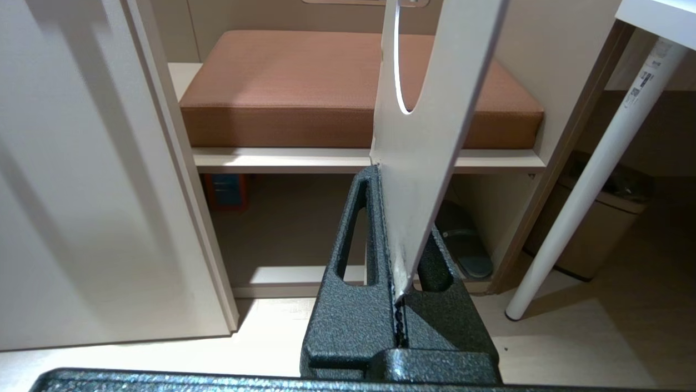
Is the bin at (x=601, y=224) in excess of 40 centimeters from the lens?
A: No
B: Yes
B: Yes
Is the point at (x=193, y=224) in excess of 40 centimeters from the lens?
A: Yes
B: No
A: Yes
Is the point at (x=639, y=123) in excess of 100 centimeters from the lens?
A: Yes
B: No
B: No
